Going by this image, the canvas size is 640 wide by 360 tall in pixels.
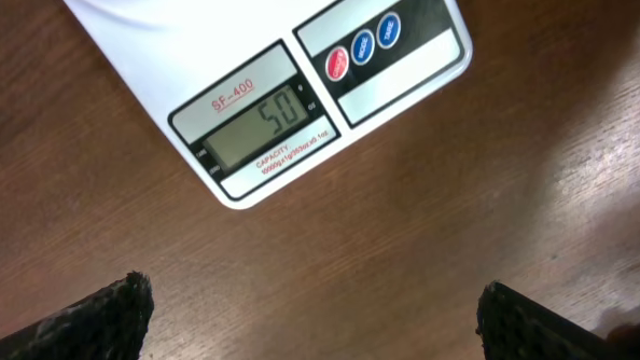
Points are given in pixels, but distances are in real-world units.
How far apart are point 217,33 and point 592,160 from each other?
222 millimetres

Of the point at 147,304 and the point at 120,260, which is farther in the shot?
the point at 120,260

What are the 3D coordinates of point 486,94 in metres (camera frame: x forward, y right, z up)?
(0.194, 0.093, 0.048)

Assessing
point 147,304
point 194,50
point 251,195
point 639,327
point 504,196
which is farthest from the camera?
point 639,327

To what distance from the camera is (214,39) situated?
15.9cm

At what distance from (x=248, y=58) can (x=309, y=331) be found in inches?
6.75

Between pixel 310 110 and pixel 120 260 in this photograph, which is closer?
pixel 310 110

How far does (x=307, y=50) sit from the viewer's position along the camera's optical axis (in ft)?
0.541

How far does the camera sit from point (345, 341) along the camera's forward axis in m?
0.233

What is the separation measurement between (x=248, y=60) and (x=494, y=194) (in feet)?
0.525

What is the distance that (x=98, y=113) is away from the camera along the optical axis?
189 millimetres

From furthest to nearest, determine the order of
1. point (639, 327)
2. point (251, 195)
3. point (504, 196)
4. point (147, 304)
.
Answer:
1. point (639, 327)
2. point (504, 196)
3. point (251, 195)
4. point (147, 304)

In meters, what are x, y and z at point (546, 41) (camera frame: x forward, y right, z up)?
(0.188, 0.124, 0.076)

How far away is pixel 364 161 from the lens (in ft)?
0.661

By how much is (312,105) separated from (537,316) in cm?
13.0

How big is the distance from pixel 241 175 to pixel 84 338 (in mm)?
116

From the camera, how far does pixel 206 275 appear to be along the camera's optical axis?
0.709 ft

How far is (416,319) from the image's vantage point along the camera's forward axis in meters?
0.230

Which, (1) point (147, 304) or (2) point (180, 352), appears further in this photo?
(2) point (180, 352)

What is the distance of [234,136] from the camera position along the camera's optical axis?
0.176m

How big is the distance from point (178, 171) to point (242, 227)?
49 mm

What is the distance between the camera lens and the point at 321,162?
185mm

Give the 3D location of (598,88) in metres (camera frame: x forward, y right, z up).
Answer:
(0.196, 0.159, 0.052)
